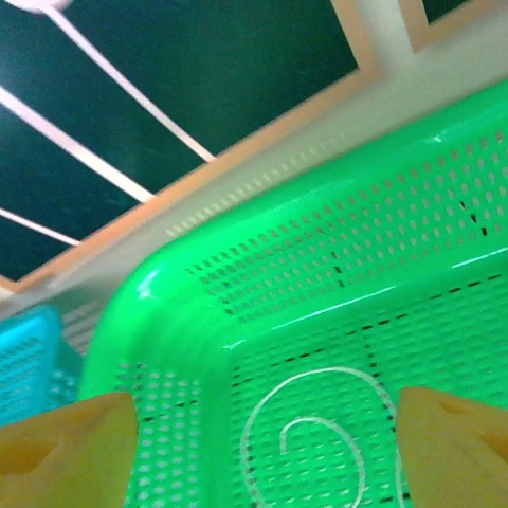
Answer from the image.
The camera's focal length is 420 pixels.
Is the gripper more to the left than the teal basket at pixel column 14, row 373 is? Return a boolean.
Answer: false
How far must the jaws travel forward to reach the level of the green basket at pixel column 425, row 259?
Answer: 0.164 m
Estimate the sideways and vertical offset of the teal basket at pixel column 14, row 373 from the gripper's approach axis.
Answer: left 0.209 m; down 0.174 m
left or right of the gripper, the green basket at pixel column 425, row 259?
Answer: right
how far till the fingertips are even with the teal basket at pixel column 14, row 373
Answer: 0.206 m
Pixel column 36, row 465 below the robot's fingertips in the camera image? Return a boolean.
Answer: true
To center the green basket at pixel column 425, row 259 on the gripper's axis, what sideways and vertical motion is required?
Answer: right 0.104 m; down 0.044 m
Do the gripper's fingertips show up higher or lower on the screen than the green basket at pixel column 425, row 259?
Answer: lower
